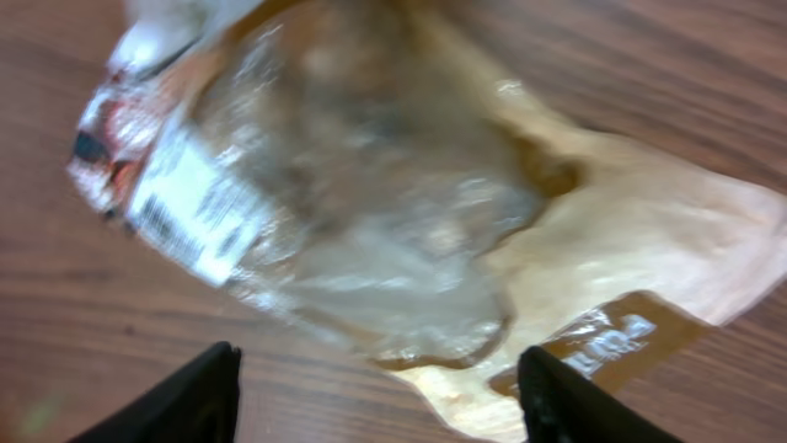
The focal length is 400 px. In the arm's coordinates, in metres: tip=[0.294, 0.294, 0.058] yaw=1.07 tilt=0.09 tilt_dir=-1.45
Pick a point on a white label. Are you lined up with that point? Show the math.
White label: pixel (198, 211)
Spot straight below the gripper: (396, 294)
Offset right in the image: about -0.056 m
Offset up in the image: about 0.025 m
Image right, in the arm's axes = (cos(yaw), sin(yaw)) = (cos(1.07), sin(1.07)) = (0.480, 0.877)
Image up, in the arm's axes = (-sin(yaw), cos(yaw)) = (-0.877, 0.480)
Move = offset right * image right + offset up * image up = -0.056 * (0.480, 0.877) + 0.025 * (-0.877, 0.480) = (-0.049, -0.037) m
Goal = tip + move = (0.294, 0.294) + (-0.049, -0.037) = (0.245, 0.257) m
Distance to move = sqrt((-0.049)^2 + (-0.037)^2) = 0.061 m
Lined up (within 0.02 m)? 0.061 >= 0.02, so no
